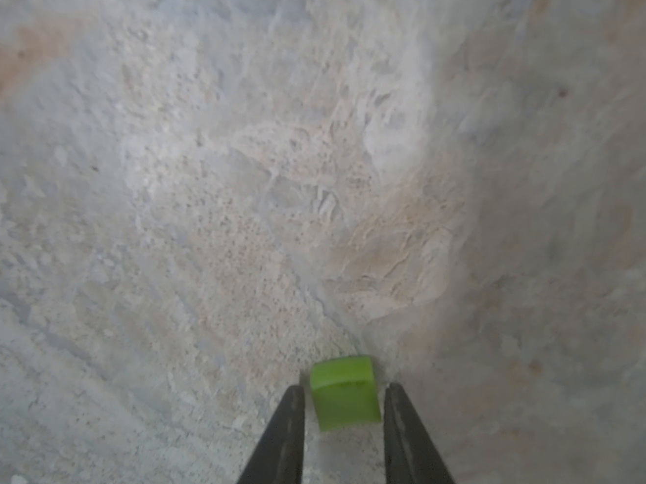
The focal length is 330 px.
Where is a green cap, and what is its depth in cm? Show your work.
Location: (345, 399)
Opposite edges: (312, 397), (377, 387)
Span in pixels = sqrt((377 - 312)^2 + (397 - 387)^2) = 66 px
Physical span ≈ 1.8 cm
Distance from the camera = focal length * physical span / span in pixels = 330 * 1.8 / 66 = 9.0 cm
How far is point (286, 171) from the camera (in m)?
0.080
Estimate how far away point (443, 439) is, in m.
0.113
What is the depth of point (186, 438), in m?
0.109
